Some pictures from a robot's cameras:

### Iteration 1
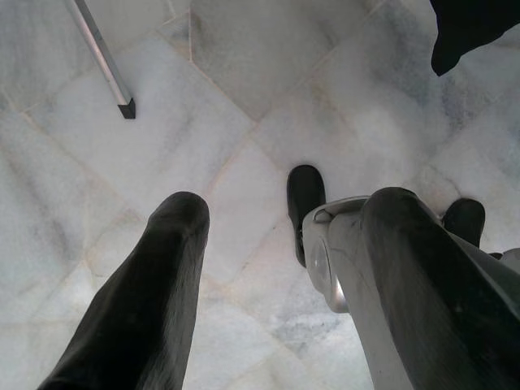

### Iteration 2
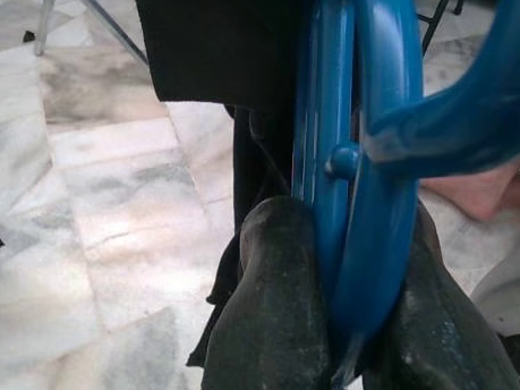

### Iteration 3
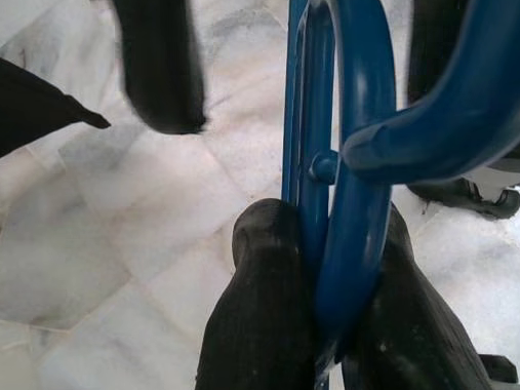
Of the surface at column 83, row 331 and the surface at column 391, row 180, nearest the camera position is the surface at column 391, row 180.
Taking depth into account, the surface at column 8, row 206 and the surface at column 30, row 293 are 19.5cm apart.
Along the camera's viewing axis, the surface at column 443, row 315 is 6.2cm out.
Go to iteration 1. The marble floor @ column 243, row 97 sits 59.2cm from the camera.
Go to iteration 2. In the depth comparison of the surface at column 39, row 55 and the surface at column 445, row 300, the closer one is the surface at column 445, row 300.
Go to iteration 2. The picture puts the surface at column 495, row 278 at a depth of 48.2cm.
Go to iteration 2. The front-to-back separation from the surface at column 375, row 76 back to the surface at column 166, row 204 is 99.3cm.
